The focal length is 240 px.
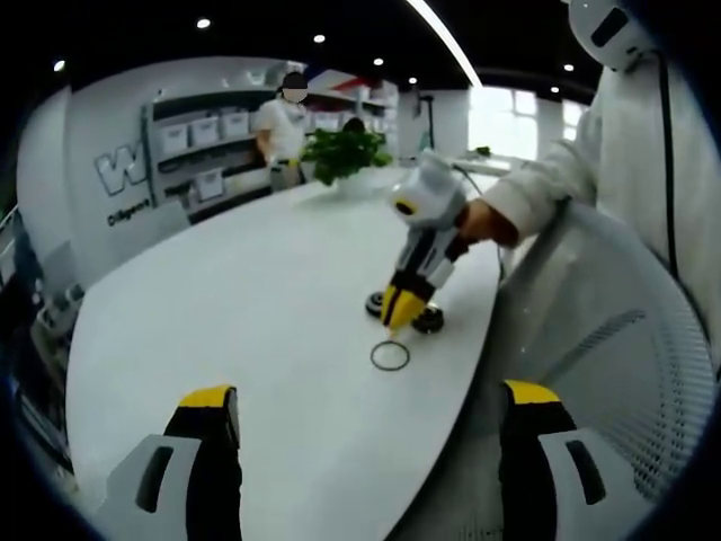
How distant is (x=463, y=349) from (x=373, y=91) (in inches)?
181.14

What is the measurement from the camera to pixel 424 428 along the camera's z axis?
18.3 cm

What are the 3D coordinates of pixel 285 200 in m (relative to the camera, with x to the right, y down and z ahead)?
(-0.382, -0.364, 1.054)

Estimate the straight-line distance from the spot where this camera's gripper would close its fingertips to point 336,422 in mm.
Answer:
115

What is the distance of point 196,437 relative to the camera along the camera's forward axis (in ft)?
0.170

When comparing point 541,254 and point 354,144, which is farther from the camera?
point 354,144

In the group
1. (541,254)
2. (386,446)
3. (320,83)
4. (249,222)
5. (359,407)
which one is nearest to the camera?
(386,446)

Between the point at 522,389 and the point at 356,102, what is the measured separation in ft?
12.841

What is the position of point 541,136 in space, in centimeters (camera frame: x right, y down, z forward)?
(357.3, -285.3, 328.2)

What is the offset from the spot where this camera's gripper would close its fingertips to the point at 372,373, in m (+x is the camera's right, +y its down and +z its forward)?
(0.003, 0.045, 0.128)

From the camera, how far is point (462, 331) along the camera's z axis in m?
0.285

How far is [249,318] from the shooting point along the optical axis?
33.0cm

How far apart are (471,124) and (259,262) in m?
5.378

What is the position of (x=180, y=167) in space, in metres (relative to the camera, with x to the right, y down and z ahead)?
(-1.940, -1.146, 1.756)

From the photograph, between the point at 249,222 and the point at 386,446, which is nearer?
the point at 386,446

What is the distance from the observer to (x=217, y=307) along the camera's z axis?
13.97 inches

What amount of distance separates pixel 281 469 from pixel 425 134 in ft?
7.631

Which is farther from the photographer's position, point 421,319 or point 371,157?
point 371,157

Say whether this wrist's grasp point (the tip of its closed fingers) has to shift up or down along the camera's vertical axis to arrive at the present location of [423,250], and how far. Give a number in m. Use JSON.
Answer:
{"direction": "up", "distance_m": 0.090}

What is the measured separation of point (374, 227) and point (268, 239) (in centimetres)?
29.0

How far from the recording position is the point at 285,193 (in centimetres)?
120.3

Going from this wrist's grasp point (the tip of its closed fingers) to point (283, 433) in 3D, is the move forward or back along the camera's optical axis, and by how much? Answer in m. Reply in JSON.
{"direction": "forward", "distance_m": 0.066}

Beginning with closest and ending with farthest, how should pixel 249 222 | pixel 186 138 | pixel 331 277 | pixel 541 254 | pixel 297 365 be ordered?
pixel 297 365 → pixel 541 254 → pixel 331 277 → pixel 249 222 → pixel 186 138

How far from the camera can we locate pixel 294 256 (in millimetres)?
502

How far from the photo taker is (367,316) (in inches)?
12.84

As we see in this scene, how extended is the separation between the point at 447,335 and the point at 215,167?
2.876 m

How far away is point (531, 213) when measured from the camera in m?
0.253
